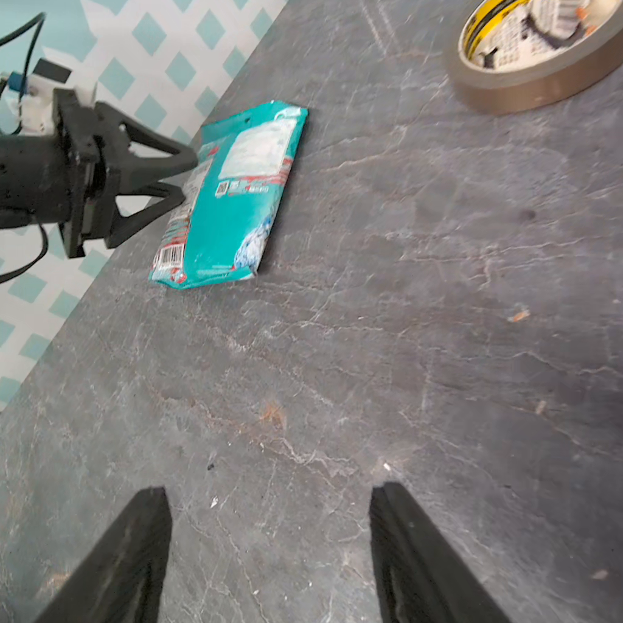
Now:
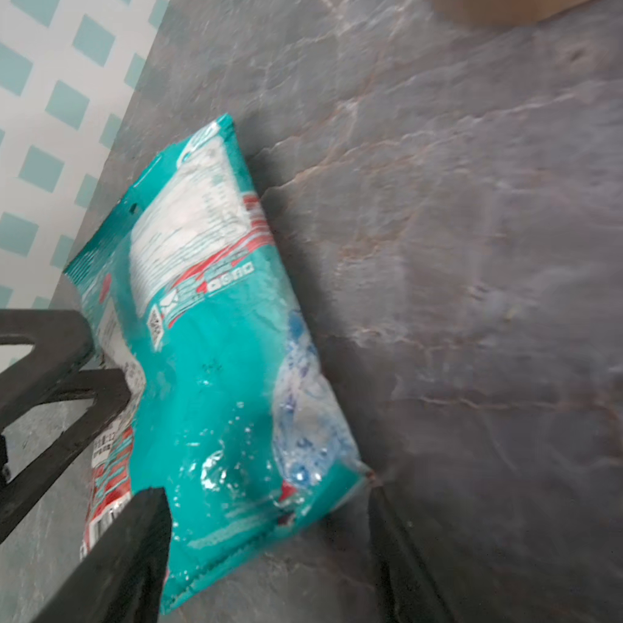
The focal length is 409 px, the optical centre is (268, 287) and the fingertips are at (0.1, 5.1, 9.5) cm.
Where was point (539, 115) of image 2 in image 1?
[487, 153]
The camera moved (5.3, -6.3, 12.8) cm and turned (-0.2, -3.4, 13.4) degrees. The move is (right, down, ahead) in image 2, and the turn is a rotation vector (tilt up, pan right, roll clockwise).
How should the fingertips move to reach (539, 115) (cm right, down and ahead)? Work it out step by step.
In image 1: (487, 153)
Lens distortion: small, but non-square pixels can throw off triangulation
Depth ~ 10.2 cm
Right of the camera ~ 6.8 cm
Down from the camera ~ -4.0 cm
Offset = (right, down, depth) - fingertips = (6.8, -4.0, 10.2) - (0.1, 5.1, 9.5) = (6.7, -9.1, 0.7) cm
Would the fingertips close on that exact spot? no
